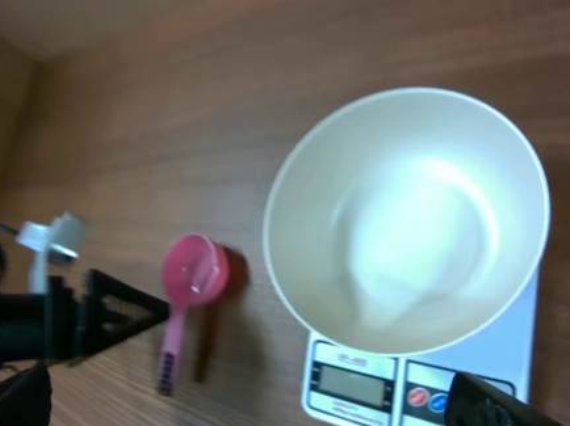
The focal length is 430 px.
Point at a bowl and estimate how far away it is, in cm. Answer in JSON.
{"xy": [409, 207], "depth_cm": 31.6}
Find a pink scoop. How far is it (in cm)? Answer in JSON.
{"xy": [196, 268], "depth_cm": 44.9}
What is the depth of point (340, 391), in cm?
32.8
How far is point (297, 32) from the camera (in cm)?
47.8
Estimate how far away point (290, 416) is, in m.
0.364
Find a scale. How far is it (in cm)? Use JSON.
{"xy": [377, 395], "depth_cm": 31.2}
